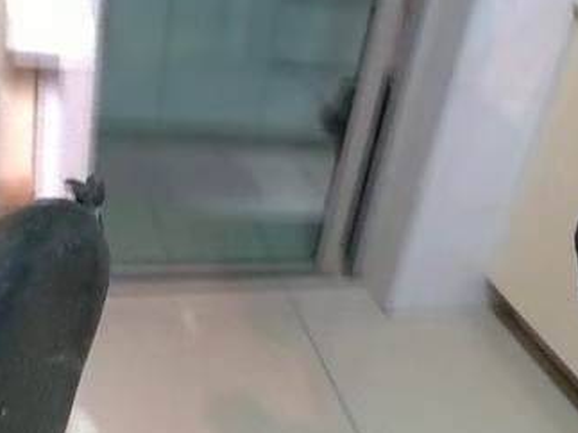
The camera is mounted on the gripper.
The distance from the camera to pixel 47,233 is 8.2cm.
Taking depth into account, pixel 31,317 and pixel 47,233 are 1.1cm apart.
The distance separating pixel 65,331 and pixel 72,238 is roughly 1.1cm.
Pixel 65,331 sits 8.6cm from the camera.
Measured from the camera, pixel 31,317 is 7.4cm away.
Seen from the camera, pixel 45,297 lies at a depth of 7.8cm.
